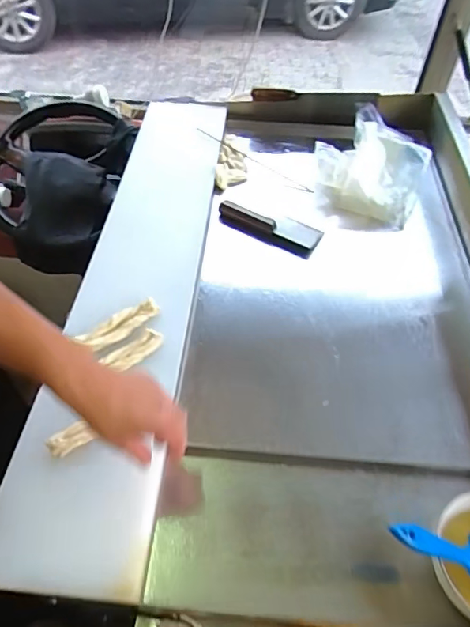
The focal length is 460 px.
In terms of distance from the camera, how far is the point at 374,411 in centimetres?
60.9

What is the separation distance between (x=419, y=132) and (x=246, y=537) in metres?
0.977

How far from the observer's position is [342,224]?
3.046 feet

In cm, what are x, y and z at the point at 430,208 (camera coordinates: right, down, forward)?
(37.9, -20.3, 90.3)

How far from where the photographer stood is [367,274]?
35.77 inches

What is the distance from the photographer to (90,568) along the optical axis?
0.457m

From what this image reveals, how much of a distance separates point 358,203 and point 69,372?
2.206ft

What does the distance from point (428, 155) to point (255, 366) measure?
0.571 metres

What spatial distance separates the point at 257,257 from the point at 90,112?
54.0 cm

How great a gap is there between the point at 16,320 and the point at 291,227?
58.7 centimetres

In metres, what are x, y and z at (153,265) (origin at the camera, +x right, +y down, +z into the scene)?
(-0.175, -0.103, 0.990)

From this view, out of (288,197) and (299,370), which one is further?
(288,197)

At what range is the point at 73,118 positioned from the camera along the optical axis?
3.875 ft

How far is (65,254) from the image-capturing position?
3.248 feet

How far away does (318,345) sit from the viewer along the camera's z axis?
0.684 m

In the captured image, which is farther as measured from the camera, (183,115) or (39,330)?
(183,115)

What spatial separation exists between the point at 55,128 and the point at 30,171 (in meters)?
0.234

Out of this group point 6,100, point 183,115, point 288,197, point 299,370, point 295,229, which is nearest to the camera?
point 299,370

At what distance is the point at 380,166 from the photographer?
0.901m

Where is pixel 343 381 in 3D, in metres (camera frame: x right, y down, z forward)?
(0.152, 0.096, 0.643)

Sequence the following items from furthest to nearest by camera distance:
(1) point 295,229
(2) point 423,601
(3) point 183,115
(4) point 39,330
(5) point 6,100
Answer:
1. (5) point 6,100
2. (3) point 183,115
3. (1) point 295,229
4. (2) point 423,601
5. (4) point 39,330

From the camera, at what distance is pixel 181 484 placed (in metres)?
0.592

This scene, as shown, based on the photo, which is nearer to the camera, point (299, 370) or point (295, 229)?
point (299, 370)
